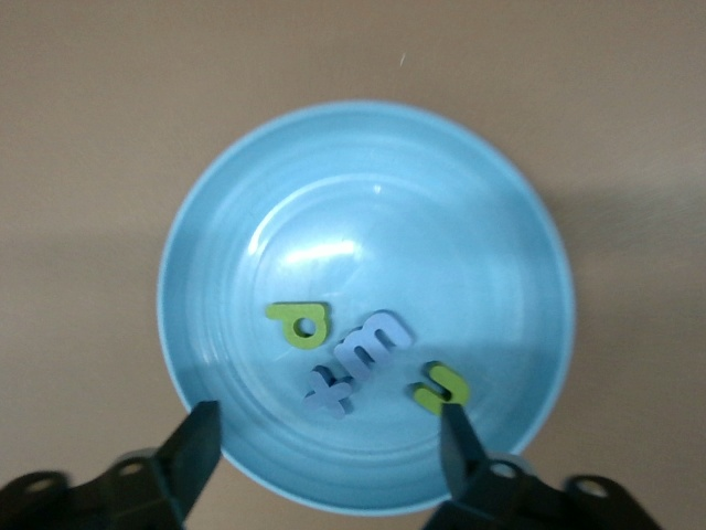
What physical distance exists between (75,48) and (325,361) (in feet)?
0.73

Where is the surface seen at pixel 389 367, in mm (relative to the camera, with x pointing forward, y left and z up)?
(222, -17, -50)

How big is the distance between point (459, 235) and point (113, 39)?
21.6 centimetres

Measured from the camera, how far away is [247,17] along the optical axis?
0.729 ft

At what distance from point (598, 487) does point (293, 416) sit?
0.530ft

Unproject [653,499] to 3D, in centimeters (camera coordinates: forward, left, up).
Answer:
(21.8, -15.3, -11.8)

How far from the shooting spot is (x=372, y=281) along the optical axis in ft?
0.72

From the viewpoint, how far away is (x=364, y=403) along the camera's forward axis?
0.739ft

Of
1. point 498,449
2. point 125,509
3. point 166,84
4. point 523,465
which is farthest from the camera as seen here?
point 166,84

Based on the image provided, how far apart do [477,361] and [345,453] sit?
0.08 m

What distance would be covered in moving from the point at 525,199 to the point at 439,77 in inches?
3.00

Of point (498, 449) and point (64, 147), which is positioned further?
point (64, 147)

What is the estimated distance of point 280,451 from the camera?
0.23 m

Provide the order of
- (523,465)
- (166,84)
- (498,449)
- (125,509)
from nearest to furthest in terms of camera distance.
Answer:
(125,509)
(523,465)
(498,449)
(166,84)

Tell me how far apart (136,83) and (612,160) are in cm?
25.2

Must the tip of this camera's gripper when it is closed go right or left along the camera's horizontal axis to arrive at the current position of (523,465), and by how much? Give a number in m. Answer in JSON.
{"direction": "right", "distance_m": 0.054}

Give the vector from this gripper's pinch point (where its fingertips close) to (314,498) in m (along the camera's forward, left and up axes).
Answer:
(0.050, 0.011, -0.053)

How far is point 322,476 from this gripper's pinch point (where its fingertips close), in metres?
0.07

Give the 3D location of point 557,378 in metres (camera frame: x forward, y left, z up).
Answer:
(0.193, -0.091, -0.049)

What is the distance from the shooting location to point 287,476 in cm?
22.0

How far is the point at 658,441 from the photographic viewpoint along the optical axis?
0.706 feet

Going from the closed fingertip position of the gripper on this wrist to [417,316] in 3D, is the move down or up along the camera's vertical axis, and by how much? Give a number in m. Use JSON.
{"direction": "up", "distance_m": 0.039}

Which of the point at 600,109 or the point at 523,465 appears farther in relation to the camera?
the point at 600,109

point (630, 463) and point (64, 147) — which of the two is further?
point (64, 147)

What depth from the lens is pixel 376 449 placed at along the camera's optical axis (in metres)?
0.22

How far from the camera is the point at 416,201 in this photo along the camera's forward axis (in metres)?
0.21

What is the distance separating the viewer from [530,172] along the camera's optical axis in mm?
211
